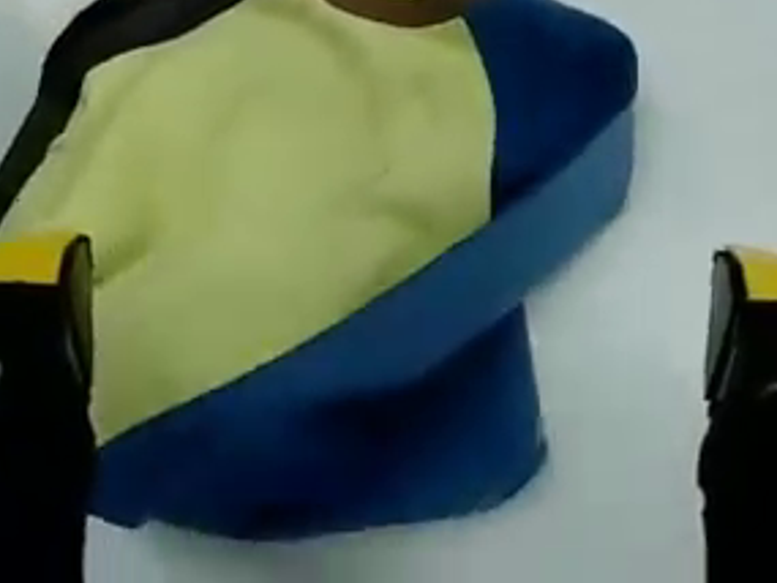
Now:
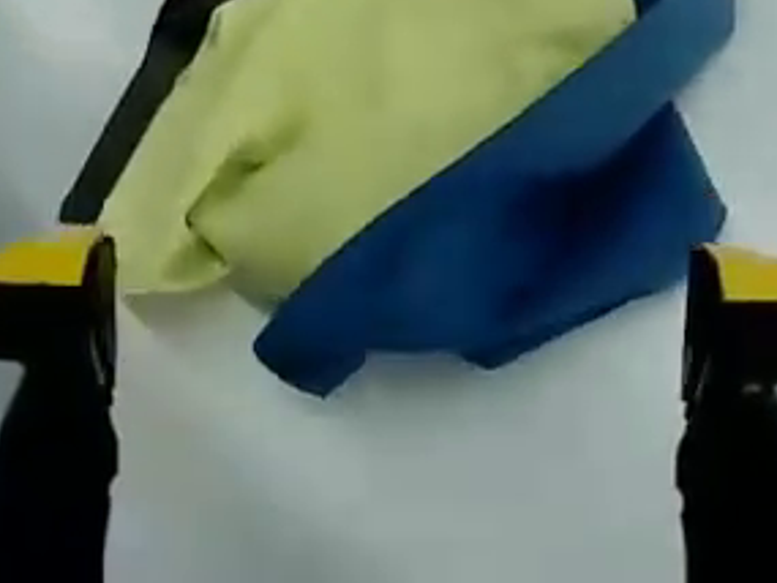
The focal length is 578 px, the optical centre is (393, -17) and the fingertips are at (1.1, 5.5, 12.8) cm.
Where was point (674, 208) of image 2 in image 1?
[493, 436]
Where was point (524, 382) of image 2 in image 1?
[342, 575]
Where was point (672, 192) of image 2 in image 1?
[494, 417]
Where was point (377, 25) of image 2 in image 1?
[235, 121]
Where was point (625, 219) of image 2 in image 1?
[440, 442]
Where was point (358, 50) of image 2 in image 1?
[212, 150]
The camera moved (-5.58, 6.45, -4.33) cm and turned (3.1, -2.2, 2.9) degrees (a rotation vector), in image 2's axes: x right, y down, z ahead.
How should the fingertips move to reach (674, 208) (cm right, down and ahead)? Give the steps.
Match in image 1: (493, 436)
Lens distortion: too large to triangulate
Depth by eye ≈ 16.6 cm
Right of the camera ≈ 9.4 cm
Down from the camera ≈ 7.5 cm
Offset = (right, down, depth) - fingertips = (9.4, 7.5, 16.6) - (1.1, 5.5, 12.8) = (8.3, 2.0, 3.8) cm
Would closing now pinch that exact spot? no
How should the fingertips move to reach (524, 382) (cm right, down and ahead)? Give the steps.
Match in image 1: (342, 575)
Lens distortion: too large to triangulate
Depth by eye ≈ 15.1 cm
Right of the camera ≈ 4.3 cm
Down from the camera ≈ 12.9 cm
Offset = (right, down, depth) - fingertips = (4.3, 12.9, 15.1) - (1.1, 5.5, 12.8) = (3.2, 7.4, 2.3) cm
Would closing now pinch that exact spot? no
